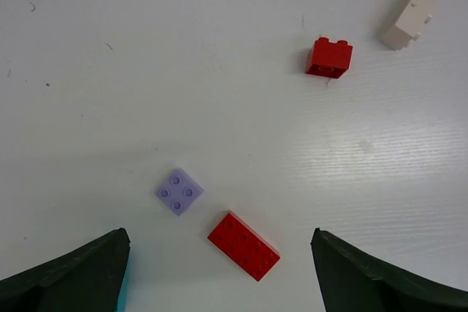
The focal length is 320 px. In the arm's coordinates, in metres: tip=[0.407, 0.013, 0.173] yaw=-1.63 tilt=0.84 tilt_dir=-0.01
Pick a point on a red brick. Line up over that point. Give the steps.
Red brick: at (243, 246)
Going straight down, the gripper lands at: (236, 211)
Offset right in the image ~ 0.007 m
Offset up in the image ~ -0.031 m
Image right, in the arm's axes = (cos(yaw), sin(yaw)) = (cos(-1.63), sin(-1.63)) = (-0.059, -0.998)
Image up, in the arm's axes = (-sin(yaw), cos(yaw)) = (0.998, -0.059)
Move = offset right * image right + offset up * image up = 0.007 * (-0.059, -0.998) + (-0.031) * (0.998, -0.059) = (-0.031, -0.005) m
Target = tip + move = (0.407, 0.013) + (-0.031, -0.005) = (0.376, 0.008) m
Distance to move = sqrt((-0.031)**2 + (-0.005)**2) = 0.031 m
Lined up before moving (within 0.02 m)? 0.031 >= 0.02, so no
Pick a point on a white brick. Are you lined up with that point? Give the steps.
White brick: at (406, 23)
Going straight down, the gripper lands at: (236, 211)
Offset right in the image ~ 0.143 m
Offset up in the image ~ 0.156 m
Image right, in the arm's axes = (cos(yaw), sin(yaw)) = (cos(-1.63), sin(-1.63)) = (-0.059, -0.998)
Image up, in the arm's axes = (-sin(yaw), cos(yaw)) = (0.998, -0.059)
Move = offset right * image right + offset up * image up = 0.143 * (-0.059, -0.998) + 0.156 * (0.998, -0.059) = (0.147, -0.152) m
Target = tip + move = (0.407, 0.013) + (0.147, -0.152) = (0.554, -0.139) m
Distance to move = sqrt(0.147**2 + (-0.152)**2) = 0.211 m
Lined up (within 0.02 m)? 0.211 >= 0.02, so no
